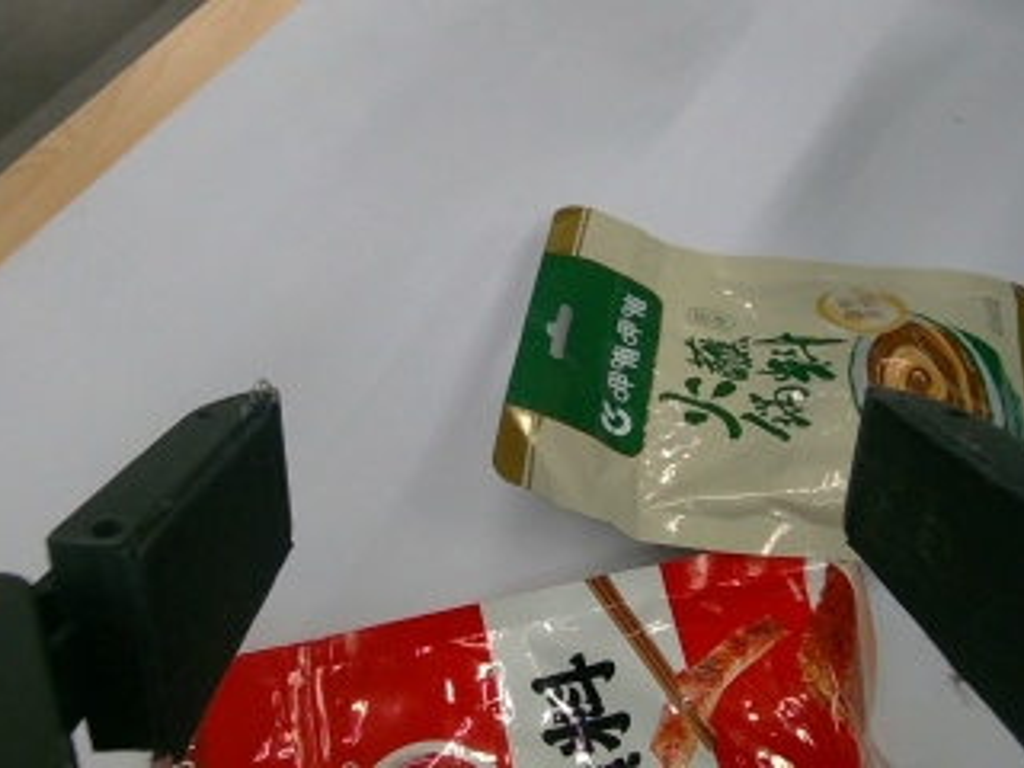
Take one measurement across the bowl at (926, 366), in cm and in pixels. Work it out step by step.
Actual size ≈ 4.7 cm
Edges: (854, 355), (1005, 382)
Size in pixels = √((1005 - 854)² + (382 - 355)²) = 153 px
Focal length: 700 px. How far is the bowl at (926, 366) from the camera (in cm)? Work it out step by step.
Distance from the camera = focal length · actual size / size in pixels = 700 · 4.7 / 153 = 21.5 cm
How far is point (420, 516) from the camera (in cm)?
24.8
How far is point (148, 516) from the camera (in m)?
0.067
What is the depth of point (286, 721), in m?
0.211
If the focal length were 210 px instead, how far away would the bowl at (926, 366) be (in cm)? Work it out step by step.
Distance from the camera = focal length · actual size / size in pixels = 210 · 4.7 / 153 = 6.5 cm
